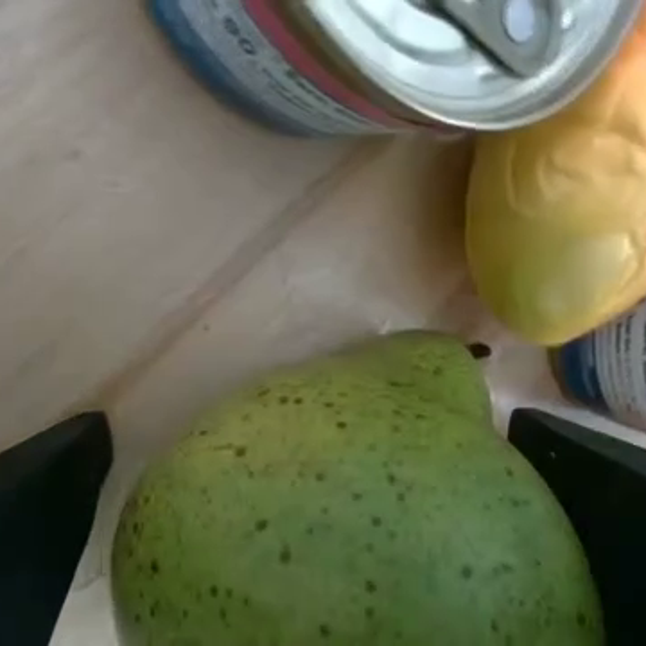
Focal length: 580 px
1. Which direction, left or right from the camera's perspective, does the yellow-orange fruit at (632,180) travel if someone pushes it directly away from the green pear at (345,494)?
Right
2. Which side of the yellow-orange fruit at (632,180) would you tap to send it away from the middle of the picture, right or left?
Left
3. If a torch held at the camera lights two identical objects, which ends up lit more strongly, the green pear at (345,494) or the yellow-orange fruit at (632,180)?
The green pear
